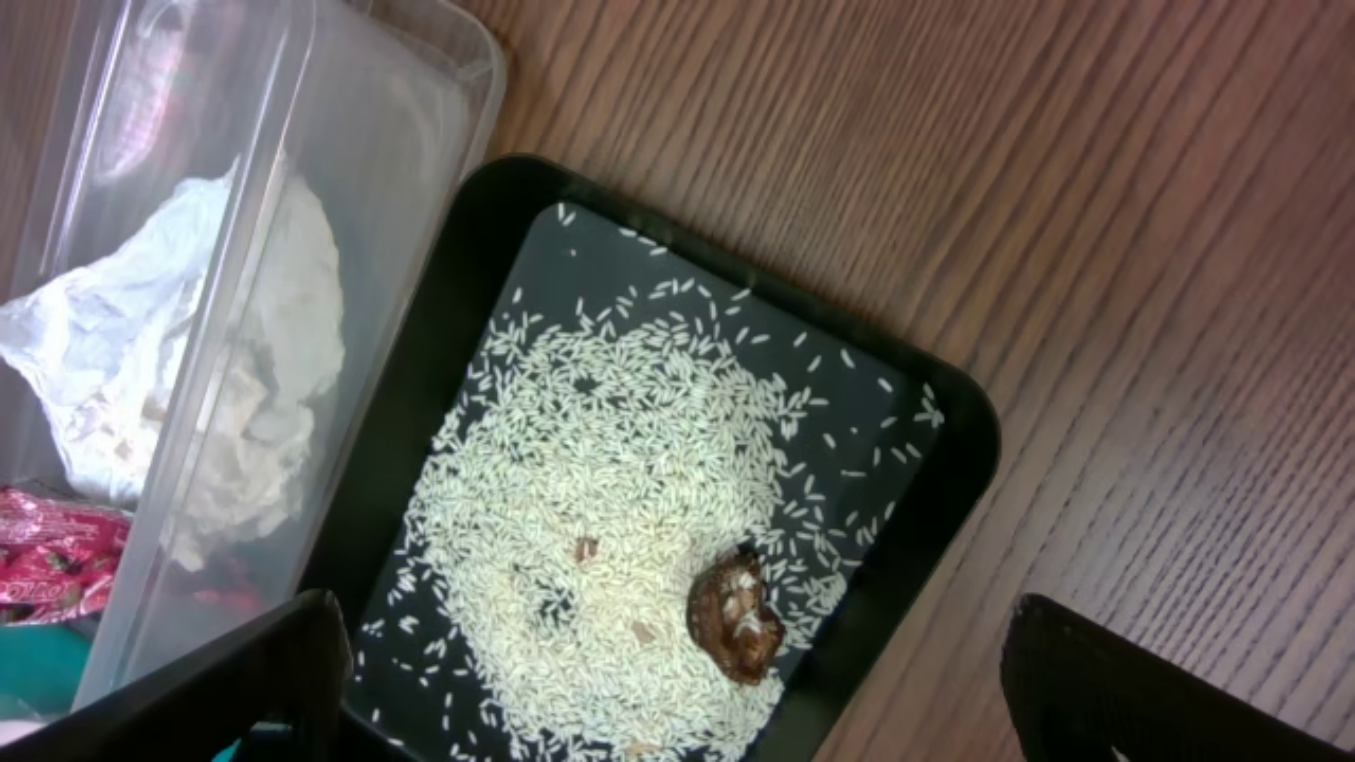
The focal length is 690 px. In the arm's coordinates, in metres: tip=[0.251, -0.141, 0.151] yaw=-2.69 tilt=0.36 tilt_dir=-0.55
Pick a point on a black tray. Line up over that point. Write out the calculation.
Black tray: pixel (511, 197)
Where the gripper would land: (761, 420)
Error right in the image: about -0.088 m
Error up in the image: about 0.078 m
Image right, in the arm's axes = (cos(yaw), sin(yaw)) = (cos(-2.69), sin(-2.69)) = (-0.900, -0.436)
Image up, in the arm's axes = (-sin(yaw), cos(yaw)) = (0.436, -0.900)
Move = error right * image right + error up * image up = -0.088 * (-0.900, -0.436) + 0.078 * (0.436, -0.900) = (0.113, -0.032) m
Goal = tip + move = (0.251, -0.141) + (0.113, -0.032) = (0.364, -0.173) m
Length of the move = sqrt(0.113^2 + (-0.032)^2) = 0.117 m
Already lined up (within 0.02 m)? 0.117 >= 0.02, so no
